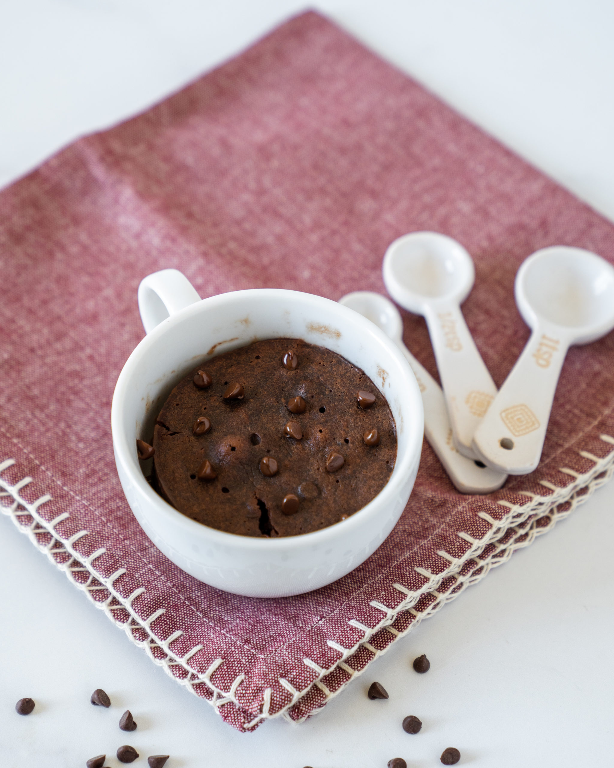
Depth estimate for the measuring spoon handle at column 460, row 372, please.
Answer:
Somewhere near 375 mm.
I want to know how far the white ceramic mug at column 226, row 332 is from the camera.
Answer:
Depth: 333 mm.
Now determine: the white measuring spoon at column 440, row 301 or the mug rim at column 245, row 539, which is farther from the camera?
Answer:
The white measuring spoon, I'd say.
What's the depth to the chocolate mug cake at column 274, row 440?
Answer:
Looks like 321 mm.
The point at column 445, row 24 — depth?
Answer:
513 mm or so.
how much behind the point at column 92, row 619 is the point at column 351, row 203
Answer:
Close to 86 mm.
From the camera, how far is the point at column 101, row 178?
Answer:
It's roughly 421 mm from the lens.
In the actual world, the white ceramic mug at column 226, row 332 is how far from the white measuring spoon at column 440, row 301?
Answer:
roughly 97 mm
